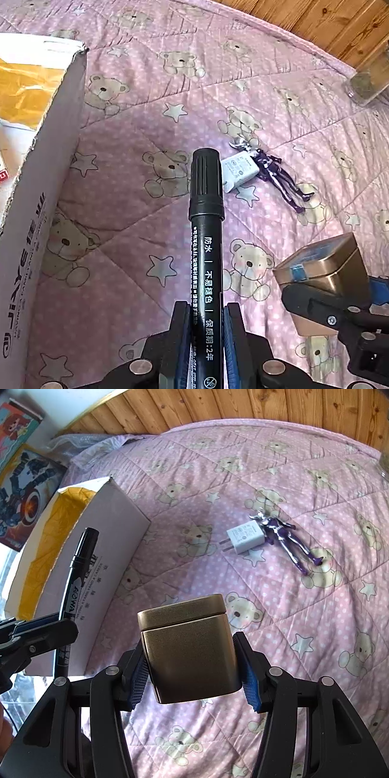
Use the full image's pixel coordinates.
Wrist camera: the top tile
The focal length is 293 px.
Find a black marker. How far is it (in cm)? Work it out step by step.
Pixel: (206, 245)
Opposite edges: (191, 297), (222, 297)
Apparent size = 222 - 191 = 31 px
Physical size ≈ 1.3 cm
Depth = focal length · physical size / apparent size = 293 · 1.3 / 31 = 12.3 cm
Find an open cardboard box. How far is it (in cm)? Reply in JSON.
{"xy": [35, 216], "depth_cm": 16.1}
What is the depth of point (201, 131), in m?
0.324
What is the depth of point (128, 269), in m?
0.248
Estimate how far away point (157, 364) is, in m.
0.082
